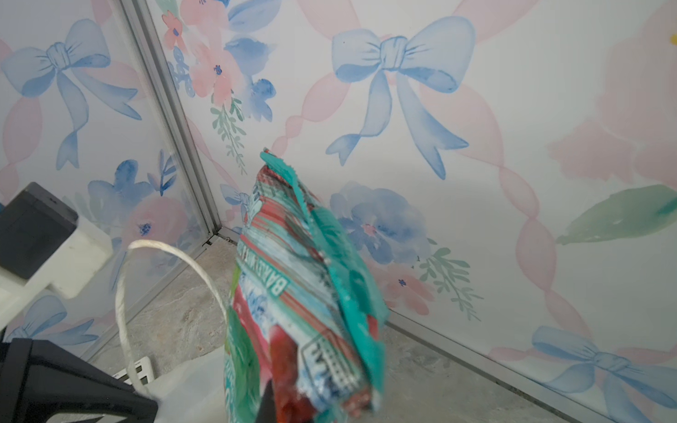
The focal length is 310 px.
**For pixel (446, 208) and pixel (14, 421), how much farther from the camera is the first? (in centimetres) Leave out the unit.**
29.2

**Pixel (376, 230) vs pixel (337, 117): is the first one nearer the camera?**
No.

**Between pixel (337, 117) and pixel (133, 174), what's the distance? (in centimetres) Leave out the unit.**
39.5

